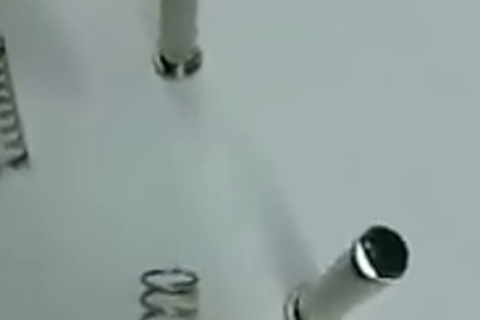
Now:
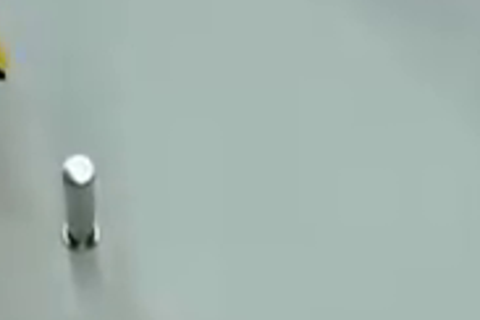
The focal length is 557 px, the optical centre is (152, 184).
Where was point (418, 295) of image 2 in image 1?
out of view
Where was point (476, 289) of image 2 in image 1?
out of view
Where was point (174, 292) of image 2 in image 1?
[299, 122]
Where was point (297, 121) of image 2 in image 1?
out of view
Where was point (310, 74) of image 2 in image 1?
out of view
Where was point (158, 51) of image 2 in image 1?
out of view
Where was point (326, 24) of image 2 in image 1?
out of view
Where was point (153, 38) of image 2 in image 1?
out of view
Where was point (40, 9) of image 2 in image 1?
out of view
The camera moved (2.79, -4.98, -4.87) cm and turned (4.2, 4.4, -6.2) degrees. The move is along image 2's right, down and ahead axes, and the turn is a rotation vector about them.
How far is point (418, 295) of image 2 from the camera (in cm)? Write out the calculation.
Same point in image 1: out of view, so can't triangulate
Depth ≈ 24.9 cm
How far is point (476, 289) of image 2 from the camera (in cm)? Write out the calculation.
Same point in image 1: out of view, so can't triangulate
Depth ≈ 25.3 cm
